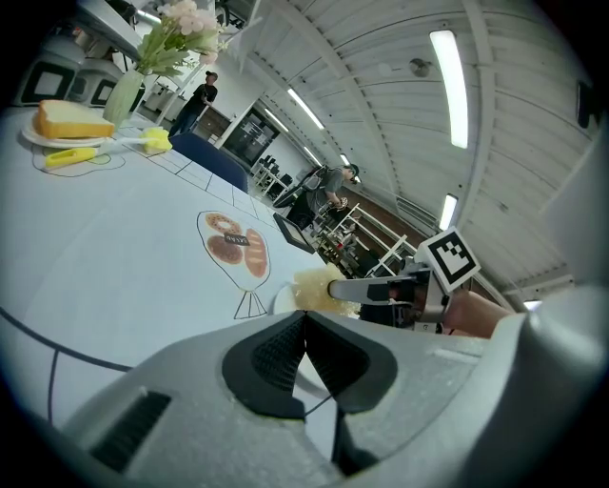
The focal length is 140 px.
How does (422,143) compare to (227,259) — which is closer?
(227,259)

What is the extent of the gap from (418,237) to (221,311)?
456.9 cm

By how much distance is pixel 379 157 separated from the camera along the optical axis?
2.94 meters

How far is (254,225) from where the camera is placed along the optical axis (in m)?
0.30

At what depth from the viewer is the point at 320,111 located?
285.4 centimetres

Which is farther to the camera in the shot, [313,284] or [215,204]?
[215,204]

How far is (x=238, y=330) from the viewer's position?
0.229 ft

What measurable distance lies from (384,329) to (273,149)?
523.6 centimetres

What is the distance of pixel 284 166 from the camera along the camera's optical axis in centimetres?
439.4

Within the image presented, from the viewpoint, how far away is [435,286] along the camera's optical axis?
12.0 cm

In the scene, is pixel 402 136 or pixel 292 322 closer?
pixel 292 322

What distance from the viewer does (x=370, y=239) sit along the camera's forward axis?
3939 millimetres

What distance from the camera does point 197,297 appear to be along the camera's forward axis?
0.10 meters

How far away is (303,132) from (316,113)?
3.678 ft

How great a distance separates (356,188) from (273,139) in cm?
322.4

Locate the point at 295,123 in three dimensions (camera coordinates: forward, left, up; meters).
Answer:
(3.958, 0.300, 3.849)

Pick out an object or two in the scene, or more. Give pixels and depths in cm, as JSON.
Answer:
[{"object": "sponge", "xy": [317, 287], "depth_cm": 19.6}]

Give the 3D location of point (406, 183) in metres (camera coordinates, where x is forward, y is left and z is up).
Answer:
(2.912, -2.468, 1.375)
